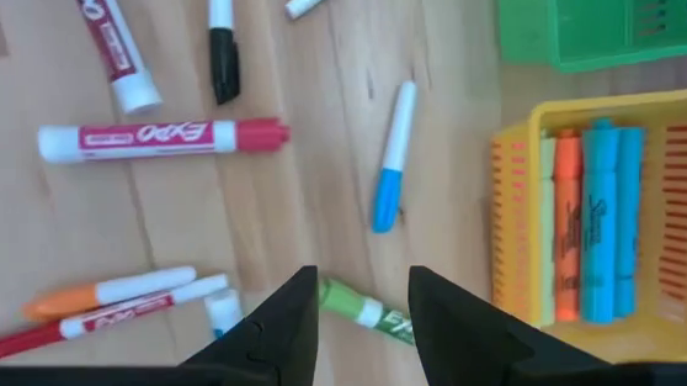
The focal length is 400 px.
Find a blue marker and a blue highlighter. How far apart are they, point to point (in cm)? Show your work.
Blue marker: at (390, 181), depth ≈ 22.8 cm
Blue highlighter: at (601, 138), depth ≈ 22.2 cm
Difference in the image plane ≈ 12.0 cm
Depth difference = 22.8 - 22.2 = 0.6 cm
Total distance = √(difference in the image plane² + depth difference²) = √(12.0² + 0.6²) = 12.0 cm
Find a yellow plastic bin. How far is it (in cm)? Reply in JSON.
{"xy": [664, 333], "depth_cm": 24.1}
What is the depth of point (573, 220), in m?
0.24
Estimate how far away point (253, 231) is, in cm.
23.0
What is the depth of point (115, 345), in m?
0.23
